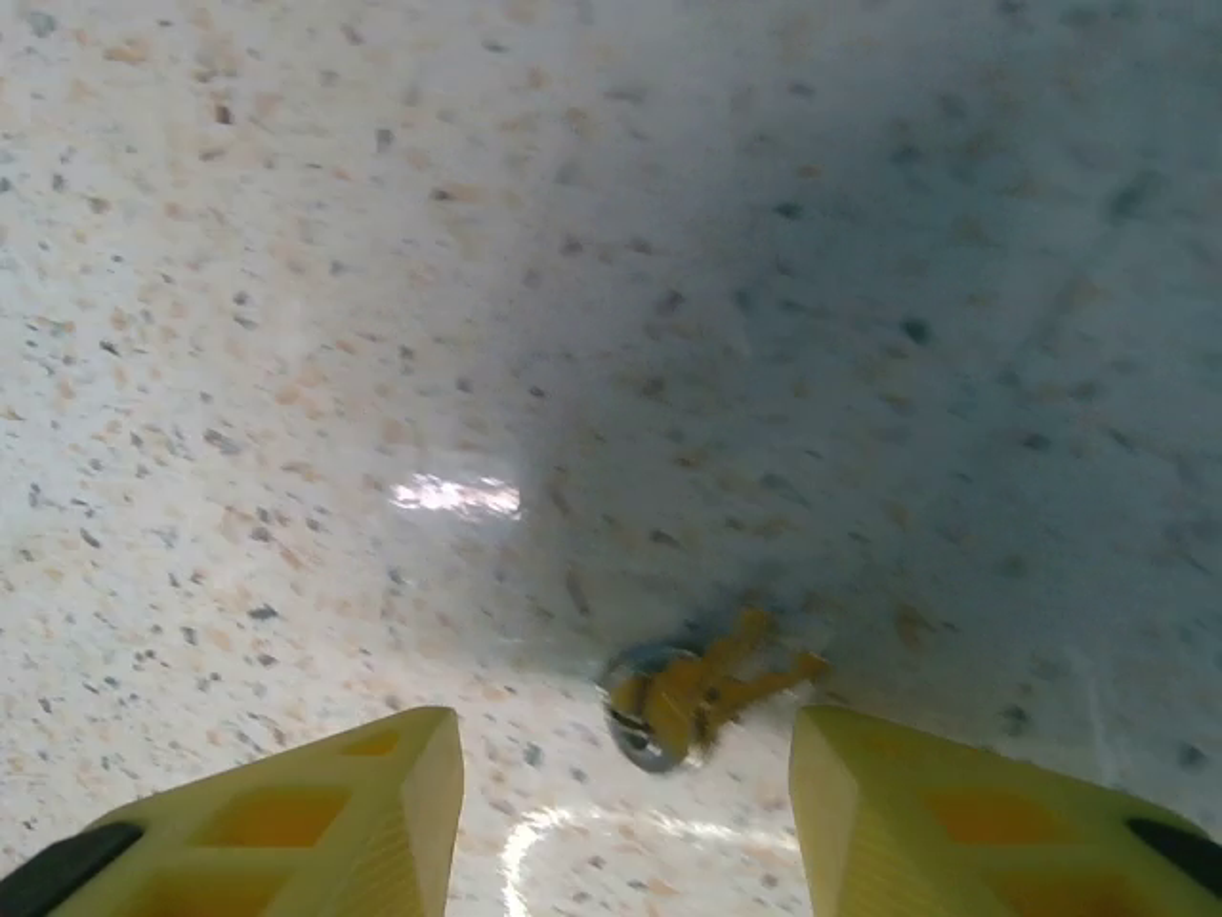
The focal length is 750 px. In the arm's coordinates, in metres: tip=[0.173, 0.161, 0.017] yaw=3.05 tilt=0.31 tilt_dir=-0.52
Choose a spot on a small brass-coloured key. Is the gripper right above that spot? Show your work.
Small brass-coloured key: pixel (703, 684)
Where the gripper would land: (638, 711)
Gap right in the image: about 0.009 m
Gap up in the image: about 0.005 m
Image right, in the arm's axes = (cos(yaw), sin(yaw)) = (cos(3.05), sin(3.05)) = (-0.996, 0.091)
Image up, in the arm's axes = (-sin(yaw), cos(yaw)) = (-0.091, -0.996)
Move = gap right * image right + gap up * image up = 0.009 * (-0.996, 0.091) + 0.005 * (-0.091, -0.996) = (-0.009, -0.004) m
Goal = tip + move = (0.173, 0.161) + (-0.009, -0.004) = (0.164, 0.157) m
Distance to move = sqrt((-0.009)^2 + (-0.004)^2) = 0.010 m
Lined up (within 0.02 m)? 0.010 < 0.02, so yes
